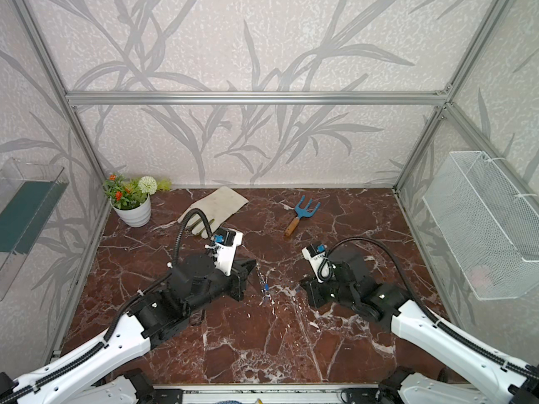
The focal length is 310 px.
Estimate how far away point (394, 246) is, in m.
1.068
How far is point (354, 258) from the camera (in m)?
0.613
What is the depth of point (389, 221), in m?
1.134
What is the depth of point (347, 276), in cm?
62.8
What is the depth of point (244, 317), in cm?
90.3
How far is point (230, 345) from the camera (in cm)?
85.1
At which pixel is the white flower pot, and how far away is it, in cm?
(139, 216), 105.9 cm
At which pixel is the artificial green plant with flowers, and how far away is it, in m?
(121, 196), 0.995 m
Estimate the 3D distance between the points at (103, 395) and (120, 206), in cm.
59.4
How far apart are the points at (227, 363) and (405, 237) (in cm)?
74.6
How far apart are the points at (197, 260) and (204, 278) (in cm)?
3.4
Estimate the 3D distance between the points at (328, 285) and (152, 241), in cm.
64.1
